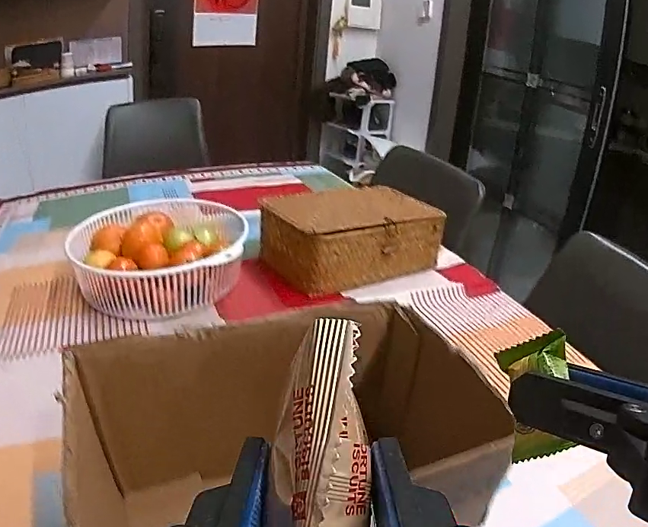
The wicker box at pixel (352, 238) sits 62.1 centimetres from the camera.
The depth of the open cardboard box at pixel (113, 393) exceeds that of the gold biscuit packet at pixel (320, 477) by 18.4 centimetres.
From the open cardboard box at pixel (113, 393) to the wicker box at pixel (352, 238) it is 40.3 centimetres.
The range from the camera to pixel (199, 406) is 30.9 centimetres.
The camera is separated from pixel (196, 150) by 166.6 centimetres.
